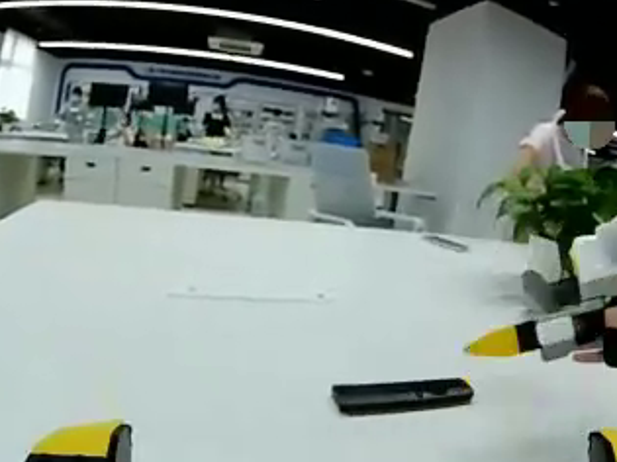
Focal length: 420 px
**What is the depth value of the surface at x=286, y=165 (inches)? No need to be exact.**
111 in

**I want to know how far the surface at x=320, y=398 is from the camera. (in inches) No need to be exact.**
15 in

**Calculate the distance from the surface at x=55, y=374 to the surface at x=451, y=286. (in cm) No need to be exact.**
70 cm

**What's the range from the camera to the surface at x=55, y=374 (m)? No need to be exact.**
0.34 m

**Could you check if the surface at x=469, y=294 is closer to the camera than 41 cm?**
no

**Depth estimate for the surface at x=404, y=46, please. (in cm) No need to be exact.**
437 cm

